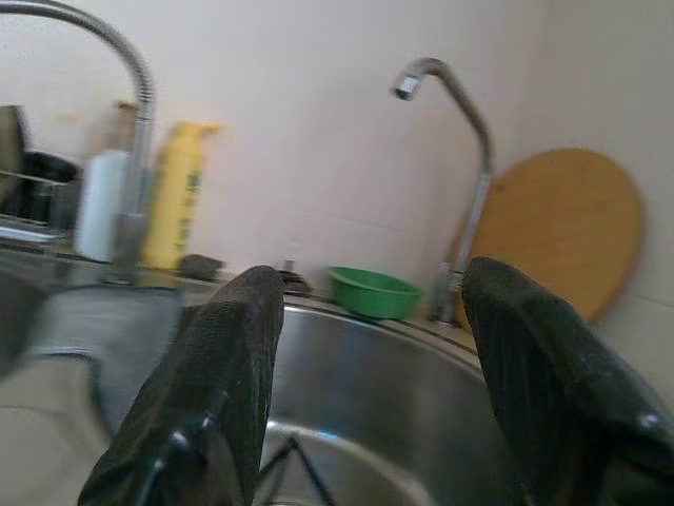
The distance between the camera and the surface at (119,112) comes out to 54 centimeters.
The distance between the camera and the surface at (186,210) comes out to 54 centimeters.
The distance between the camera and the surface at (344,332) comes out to 55 centimeters.
